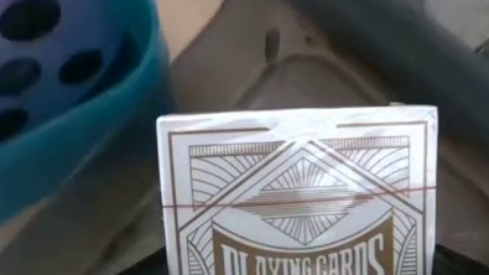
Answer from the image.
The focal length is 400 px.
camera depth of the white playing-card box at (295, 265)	9.4 cm
